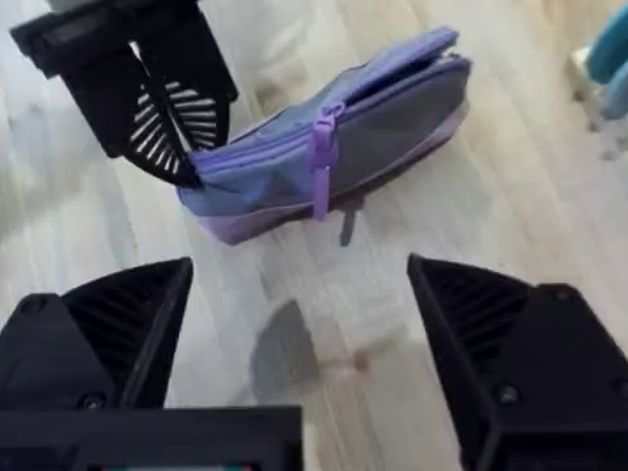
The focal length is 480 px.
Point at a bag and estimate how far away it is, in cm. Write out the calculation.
Pixel: (302, 165)
Edges: (199, 220), (467, 77)
Apparent span = √((467 − 199)² + (220 − 77)²) = 304 px
Physical span ≈ 20.4 cm
Depth = focal length × physical span / apparent span = 480 × 20.4 / 304 = 32.2 cm
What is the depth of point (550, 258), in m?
0.336
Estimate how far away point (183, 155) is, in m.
0.302
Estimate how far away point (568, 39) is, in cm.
36.6
